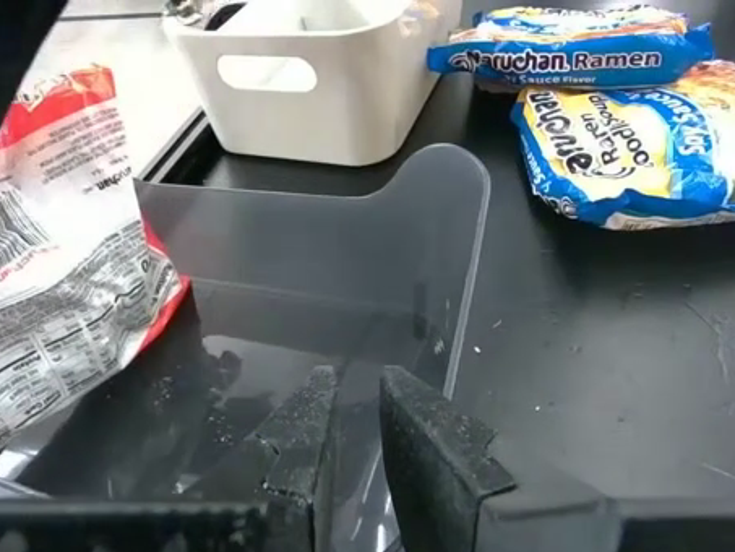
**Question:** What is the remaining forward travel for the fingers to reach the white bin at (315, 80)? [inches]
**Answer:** 7.7

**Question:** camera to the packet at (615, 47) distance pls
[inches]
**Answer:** 10.0

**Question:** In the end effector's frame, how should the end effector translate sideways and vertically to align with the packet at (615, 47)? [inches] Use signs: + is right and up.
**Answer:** (+5.4, +3.3)

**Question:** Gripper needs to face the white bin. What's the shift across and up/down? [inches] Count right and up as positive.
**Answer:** (-0.3, +2.7)

